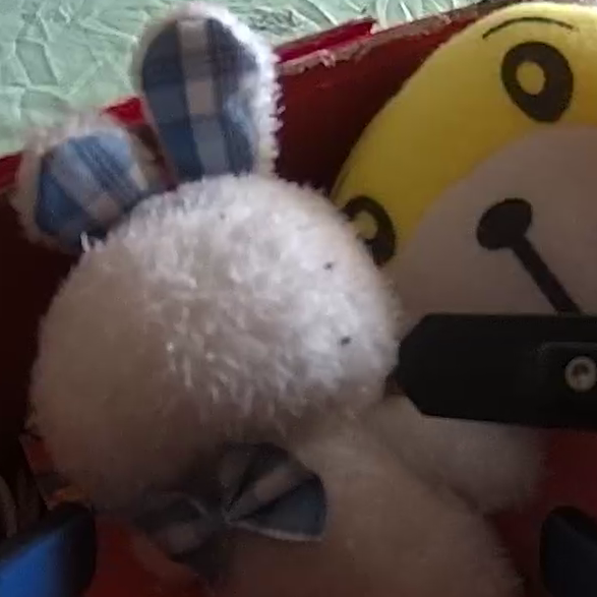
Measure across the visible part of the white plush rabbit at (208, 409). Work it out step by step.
True span: about 6.9 cm
Endpoints: (72, 478), (394, 316)
Apparent span = sqrt((394 - 72)^2 + (478 - 316)^2) = 360 px
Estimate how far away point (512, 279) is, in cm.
15.1
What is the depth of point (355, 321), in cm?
13.6
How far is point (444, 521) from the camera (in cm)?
14.0
